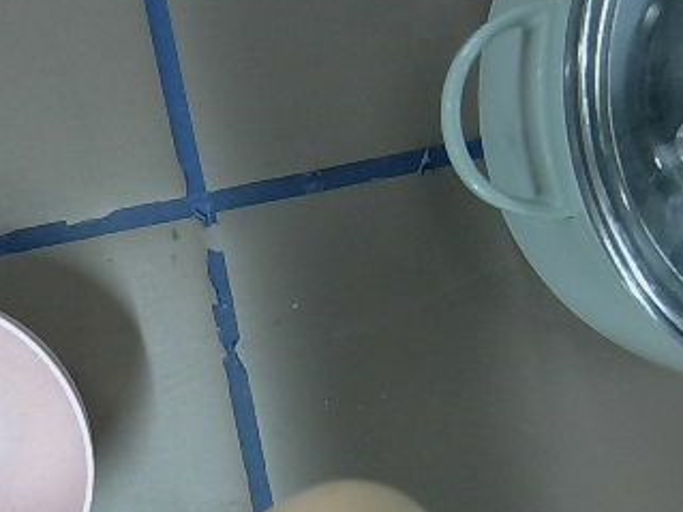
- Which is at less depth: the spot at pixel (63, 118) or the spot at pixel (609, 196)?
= spot at pixel (609, 196)
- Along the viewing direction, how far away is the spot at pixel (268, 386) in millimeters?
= 463
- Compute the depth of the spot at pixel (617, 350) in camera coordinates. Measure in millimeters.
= 475
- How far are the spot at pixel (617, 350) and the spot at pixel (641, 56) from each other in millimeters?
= 137
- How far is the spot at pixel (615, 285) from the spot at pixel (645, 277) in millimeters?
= 15
